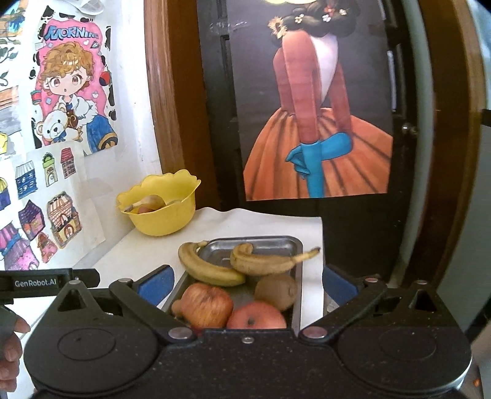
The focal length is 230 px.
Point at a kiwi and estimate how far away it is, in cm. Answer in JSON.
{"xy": [276, 292], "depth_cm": 28.0}
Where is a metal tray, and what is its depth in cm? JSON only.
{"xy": [278, 242], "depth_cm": 44.9}
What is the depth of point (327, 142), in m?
0.781
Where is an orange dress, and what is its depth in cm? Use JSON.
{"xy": [319, 129], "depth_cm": 76.2}
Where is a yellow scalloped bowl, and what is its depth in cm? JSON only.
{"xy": [163, 221], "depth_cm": 49.1}
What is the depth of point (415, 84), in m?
0.639
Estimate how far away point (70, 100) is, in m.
0.349
